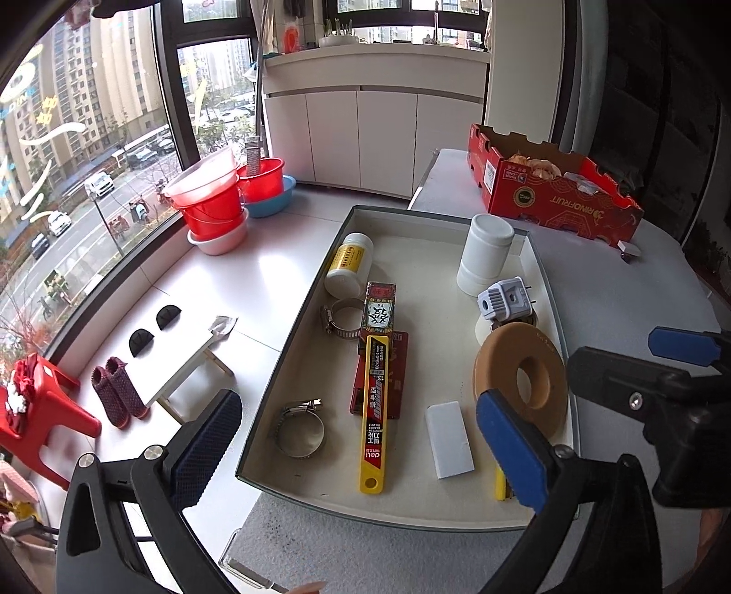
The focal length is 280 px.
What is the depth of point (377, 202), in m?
1.412
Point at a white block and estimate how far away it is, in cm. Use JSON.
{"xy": [445, 426], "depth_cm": 16.4}
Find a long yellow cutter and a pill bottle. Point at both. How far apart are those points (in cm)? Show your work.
Long yellow cutter: pixel (377, 345), depth ≈ 18.2 cm
Pill bottle: pixel (346, 279), depth ≈ 22.8 cm
Offset across the image ≈ 5.3 cm
Depth offset = 22.8 − 18.2 = 4.6 cm
Straight-line distance = √(offset across the image² + depth offset²) = √(5.3² + 4.6²) = 7.0 cm
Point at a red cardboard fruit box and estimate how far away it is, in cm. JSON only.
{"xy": [542, 203], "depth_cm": 31.7}
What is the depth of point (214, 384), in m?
0.778
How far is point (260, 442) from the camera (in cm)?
15.0
